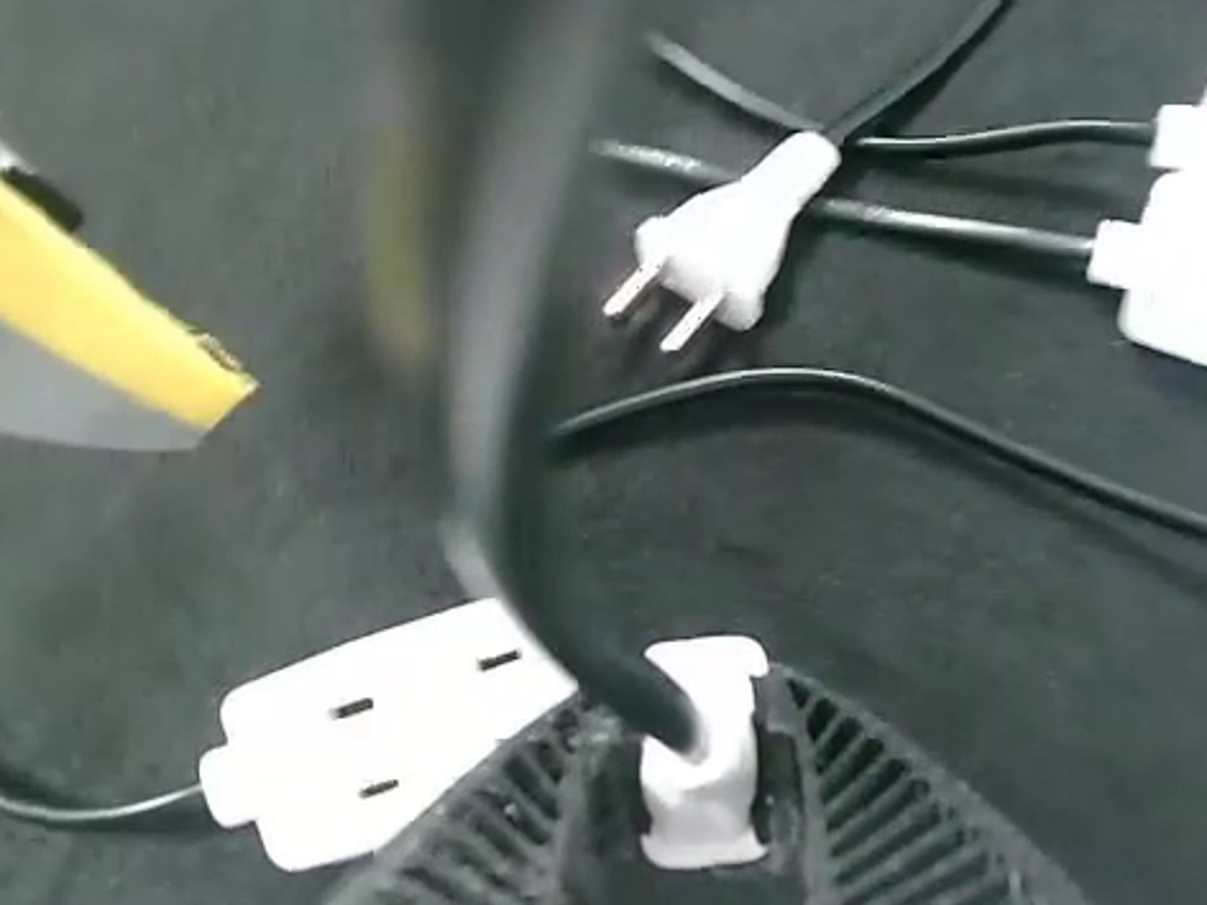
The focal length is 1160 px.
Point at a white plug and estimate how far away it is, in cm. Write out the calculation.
Location: (709, 804)
Endpoints: (640, 751), (758, 753)
Span in pixels = √((758 − 640)² + (753 − 751)²) = 118 px
Real span ≈ 1.2 cm
Depth = focal length × real span / span in pixels = 1160 × 1.2 / 118 = 11.8 cm
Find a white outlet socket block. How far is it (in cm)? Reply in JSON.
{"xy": [377, 734], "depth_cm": 16.8}
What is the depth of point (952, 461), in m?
0.201
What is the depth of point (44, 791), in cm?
18.3
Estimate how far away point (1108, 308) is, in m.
0.211
